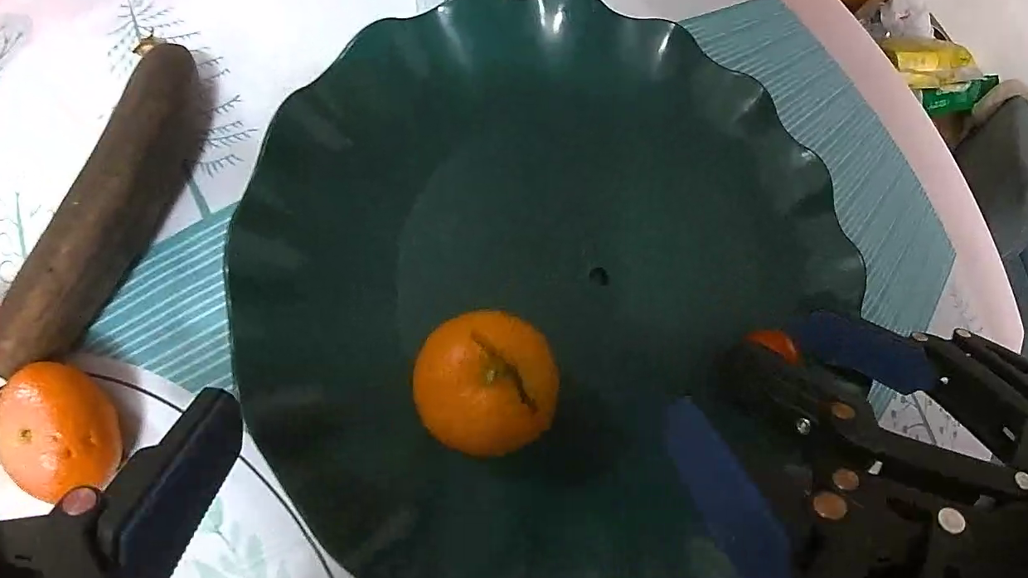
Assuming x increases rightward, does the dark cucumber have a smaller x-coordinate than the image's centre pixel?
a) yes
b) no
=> a) yes
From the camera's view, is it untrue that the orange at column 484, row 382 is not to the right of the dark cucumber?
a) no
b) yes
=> b) yes
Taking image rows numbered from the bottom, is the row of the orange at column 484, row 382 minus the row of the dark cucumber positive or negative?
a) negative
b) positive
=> a) negative
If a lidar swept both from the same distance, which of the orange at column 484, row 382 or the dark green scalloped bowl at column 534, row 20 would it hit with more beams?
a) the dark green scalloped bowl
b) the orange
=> a) the dark green scalloped bowl
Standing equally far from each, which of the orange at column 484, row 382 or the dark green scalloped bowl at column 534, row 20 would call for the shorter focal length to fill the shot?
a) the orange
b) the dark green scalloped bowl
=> b) the dark green scalloped bowl
